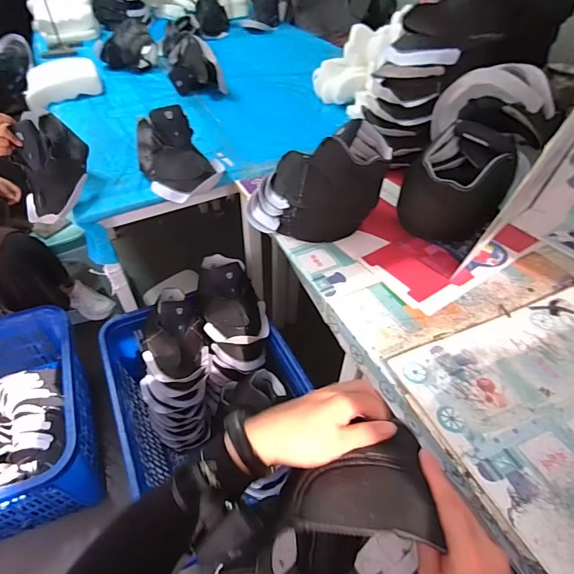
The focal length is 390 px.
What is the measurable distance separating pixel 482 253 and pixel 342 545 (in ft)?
2.117

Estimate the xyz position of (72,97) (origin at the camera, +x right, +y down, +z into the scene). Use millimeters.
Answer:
(-815, -711, 1436)

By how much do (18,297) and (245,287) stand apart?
2.354 ft

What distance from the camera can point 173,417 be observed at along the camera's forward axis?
122.5cm

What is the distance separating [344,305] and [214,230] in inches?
64.86

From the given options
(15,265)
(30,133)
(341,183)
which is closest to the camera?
(341,183)

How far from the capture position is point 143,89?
1540 millimetres

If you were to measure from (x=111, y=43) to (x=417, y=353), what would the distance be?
5.523ft

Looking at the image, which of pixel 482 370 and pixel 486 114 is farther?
pixel 486 114

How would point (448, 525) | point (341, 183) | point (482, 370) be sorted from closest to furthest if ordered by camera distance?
point (448, 525) < point (482, 370) < point (341, 183)

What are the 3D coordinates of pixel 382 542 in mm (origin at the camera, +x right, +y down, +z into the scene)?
(105, 289, 432)

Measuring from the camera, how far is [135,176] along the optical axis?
1049 millimetres

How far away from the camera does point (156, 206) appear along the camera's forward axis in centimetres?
99.7

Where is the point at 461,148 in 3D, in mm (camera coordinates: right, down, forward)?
(314, -252, 781)

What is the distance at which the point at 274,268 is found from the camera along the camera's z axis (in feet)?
4.807

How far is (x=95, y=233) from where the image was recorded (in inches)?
38.28

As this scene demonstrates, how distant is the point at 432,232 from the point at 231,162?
0.562 meters

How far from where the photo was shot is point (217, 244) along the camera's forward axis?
2.288 metres

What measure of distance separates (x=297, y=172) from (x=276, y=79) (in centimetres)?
94.5

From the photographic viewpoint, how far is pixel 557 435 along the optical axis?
0.580m

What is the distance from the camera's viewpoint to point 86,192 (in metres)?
0.971

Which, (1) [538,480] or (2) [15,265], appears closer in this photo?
(1) [538,480]

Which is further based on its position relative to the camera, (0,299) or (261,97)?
(261,97)
